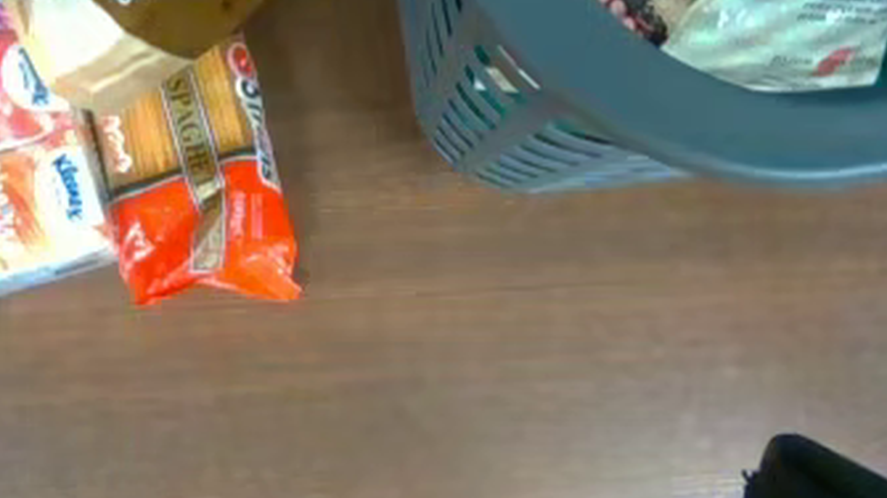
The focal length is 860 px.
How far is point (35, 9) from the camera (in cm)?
36.8
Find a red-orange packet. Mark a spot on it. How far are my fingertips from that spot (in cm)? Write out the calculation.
Where the fingertips would meet: at (326, 489), depth ≈ 9.5 cm
Red-orange packet: at (199, 213), depth ≈ 38.4 cm
Forward = object depth - fingertip depth = 38.4 - 9.5 = 28.9 cm
Right of the fingertips ≈ -5.9 cm
Down from the fingertips ≈ -2.1 cm
Total distance = √(forward² + right² + down²) = √(28.9² + (-5.9)² + (-2.1)²) = 29.6 cm
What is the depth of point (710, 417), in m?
0.428
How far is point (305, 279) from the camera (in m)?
0.426
